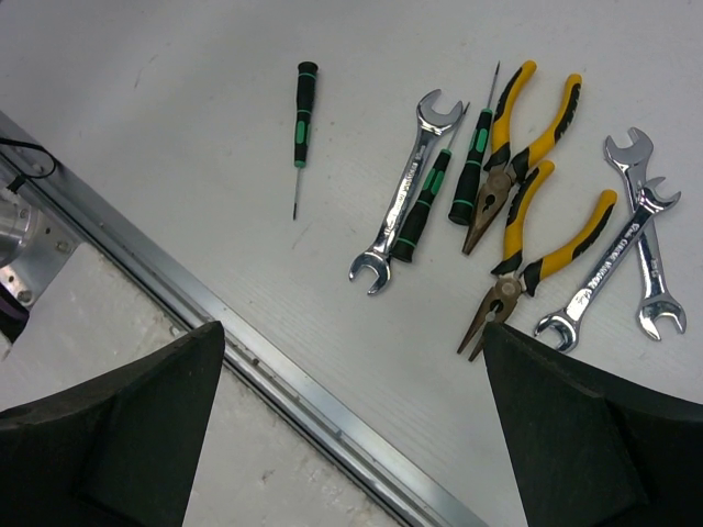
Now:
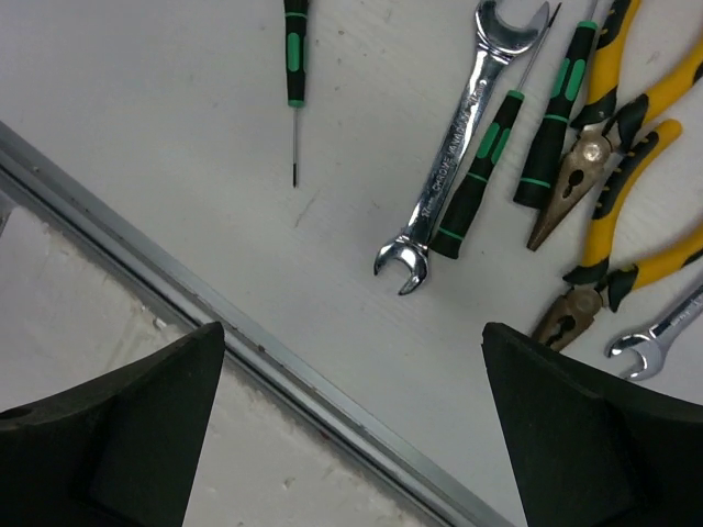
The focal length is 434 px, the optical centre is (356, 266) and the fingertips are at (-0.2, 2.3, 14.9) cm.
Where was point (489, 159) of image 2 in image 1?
[430, 190]
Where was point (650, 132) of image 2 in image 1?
[535, 168]
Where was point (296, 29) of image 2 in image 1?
[303, 119]
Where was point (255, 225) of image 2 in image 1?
[262, 249]
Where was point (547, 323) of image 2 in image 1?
[482, 307]
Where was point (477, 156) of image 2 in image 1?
[422, 189]
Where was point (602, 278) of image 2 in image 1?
[518, 268]
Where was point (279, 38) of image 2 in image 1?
[291, 127]
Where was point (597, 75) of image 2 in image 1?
[495, 136]
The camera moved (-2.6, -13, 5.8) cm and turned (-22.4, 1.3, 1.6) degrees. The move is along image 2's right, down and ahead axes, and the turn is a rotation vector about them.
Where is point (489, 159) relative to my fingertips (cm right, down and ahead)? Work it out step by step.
Match in image 1: (430, 190)
Lens distortion: small
Corrected for the turn = (430, 190) rotated by (22.4, -1.3, -1.6) degrees = (426, -10)
Disparity in y = -10 - 159 = -169 px
Pixels from centre = -10 - 266 = -276 px
Depth = (focal length × move down - pixels from centre × move ahead) / disparity = (434 × (-13) - (-276) × 5.8) / (-169) = (-5642 - (-1600.8)) / (-169) = -4041.2 / (-169) = 23.9 cm
Right of the camera = (x - centre x) × depth / focal length = (489 - 356) × 23.9 / 434 = 7.3 cm
Down from the camera = (y - centre y) × depth / focal length = (159 - 266) × 23.9 / 434 = -5.9 cm
From the fingertips = (right, down, depth) - fingertips = (7.3, -5.9, 23.9) - (-0.2, 2.3, 14.9) = (7.5, -8.2, 9.0) cm
If I closed now, would that point be between the fingertips? no
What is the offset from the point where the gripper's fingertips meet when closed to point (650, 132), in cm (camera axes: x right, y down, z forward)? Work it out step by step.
Match in image 1: (535, 168)
Lens distortion: small
Corrected for the turn = (535, 168) rotated by (22.4, -1.3, -1.6) degrees = (551, -43)
Disparity in y = -43 - 132 = -175 px
Pixels from centre = -43 - 266 = -309 px
Depth = (focal length × move down - pixels from centre × move ahead) / disparity = (434 × (-13) - (-309) × 5.8) / (-175) = (-5642 - (-1792.2)) / (-175) = -3849.8 / (-175) = 22.0 cm
Right of the camera ≈ 15.1 cm
Down from the camera ≈ -6.9 cm
From the fingertips = (right, down, depth) - fingertips = (15.1, -6.9, 22.0) - (-0.2, 2.3, 14.9) = (15.3, -9.2, 7.1) cm
If I closed now, would that point be between the fingertips? no
